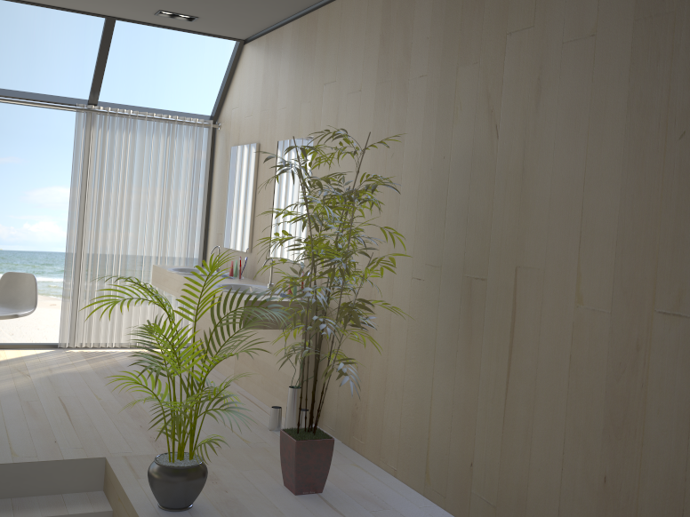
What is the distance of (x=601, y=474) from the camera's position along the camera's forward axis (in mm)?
2864

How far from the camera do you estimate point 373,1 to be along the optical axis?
4.58 metres

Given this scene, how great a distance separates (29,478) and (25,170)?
13373mm

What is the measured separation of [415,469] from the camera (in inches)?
156

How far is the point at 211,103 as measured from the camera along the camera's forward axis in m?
16.9

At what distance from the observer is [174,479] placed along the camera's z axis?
335cm

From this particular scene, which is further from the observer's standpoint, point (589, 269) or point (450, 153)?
point (450, 153)

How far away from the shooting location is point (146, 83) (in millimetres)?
16548

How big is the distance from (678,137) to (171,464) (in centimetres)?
238

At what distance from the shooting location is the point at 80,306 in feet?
22.1

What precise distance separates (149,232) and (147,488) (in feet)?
11.8

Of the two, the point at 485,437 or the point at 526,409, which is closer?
the point at 526,409

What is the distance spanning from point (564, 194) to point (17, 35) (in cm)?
1528

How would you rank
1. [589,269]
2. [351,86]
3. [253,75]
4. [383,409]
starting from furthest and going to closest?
[253,75]
[351,86]
[383,409]
[589,269]

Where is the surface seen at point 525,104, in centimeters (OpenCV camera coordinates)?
(76, -65, 331)

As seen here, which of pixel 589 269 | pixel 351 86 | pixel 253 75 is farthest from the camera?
pixel 253 75

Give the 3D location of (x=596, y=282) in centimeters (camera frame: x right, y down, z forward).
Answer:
(92, 9, 292)

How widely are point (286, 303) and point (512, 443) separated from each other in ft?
6.37

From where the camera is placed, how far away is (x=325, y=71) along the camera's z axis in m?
5.12

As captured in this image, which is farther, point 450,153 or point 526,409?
point 450,153

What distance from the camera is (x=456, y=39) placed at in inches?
149

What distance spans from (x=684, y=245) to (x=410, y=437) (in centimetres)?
188

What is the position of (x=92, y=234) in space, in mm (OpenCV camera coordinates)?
(-2167, -211, 6739)
